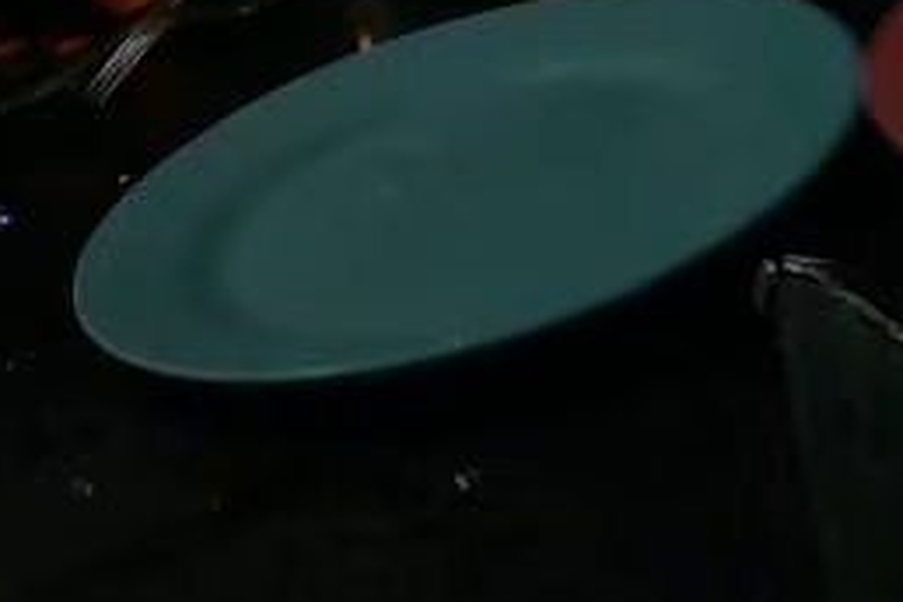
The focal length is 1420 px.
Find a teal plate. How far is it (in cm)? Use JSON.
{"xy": [488, 173], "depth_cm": 39.9}
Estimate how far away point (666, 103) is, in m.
0.395
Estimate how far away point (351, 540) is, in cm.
26.4
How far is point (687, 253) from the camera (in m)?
0.282
